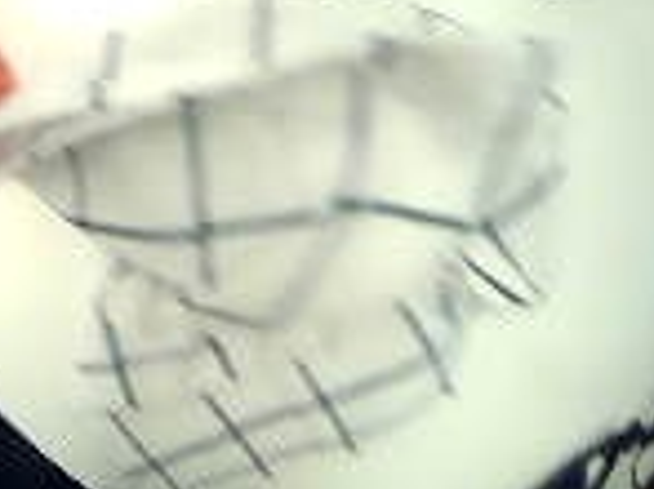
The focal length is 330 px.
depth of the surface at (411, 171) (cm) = 16.4
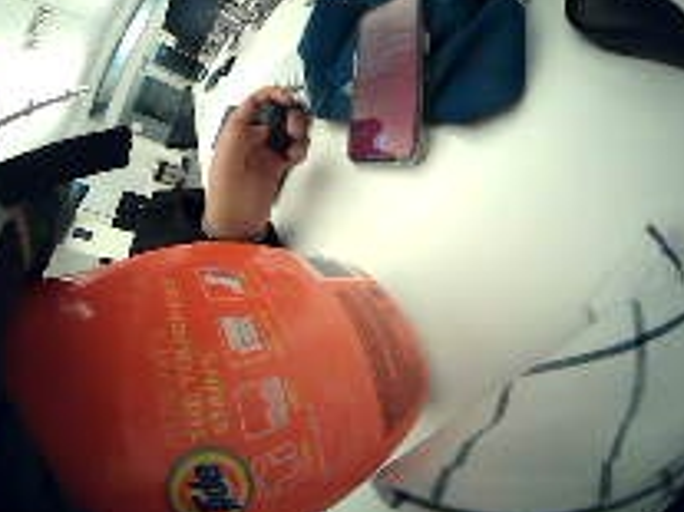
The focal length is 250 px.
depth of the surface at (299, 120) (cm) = 20.4
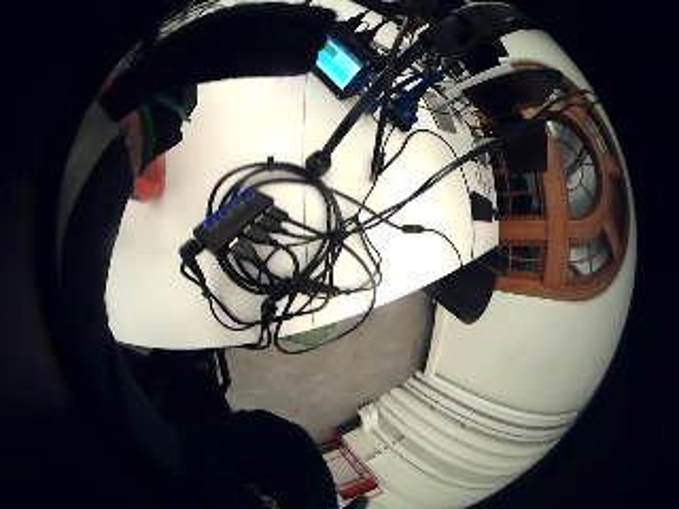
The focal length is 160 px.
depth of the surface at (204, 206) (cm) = 14.5
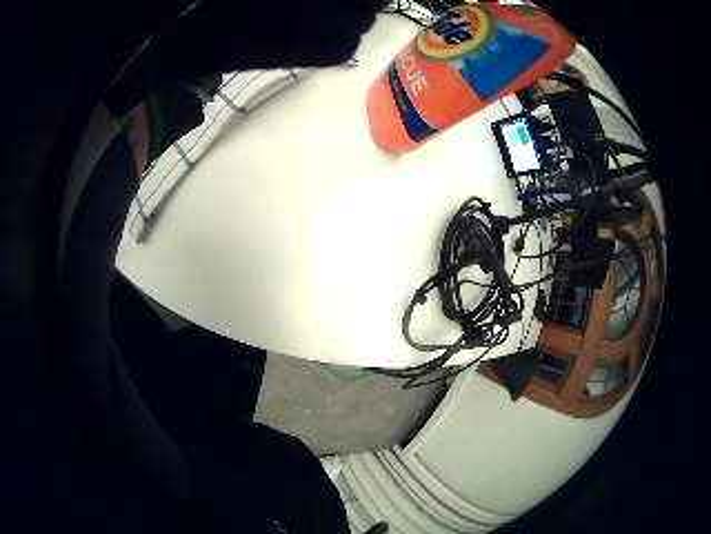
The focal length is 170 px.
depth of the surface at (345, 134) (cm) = 12.4
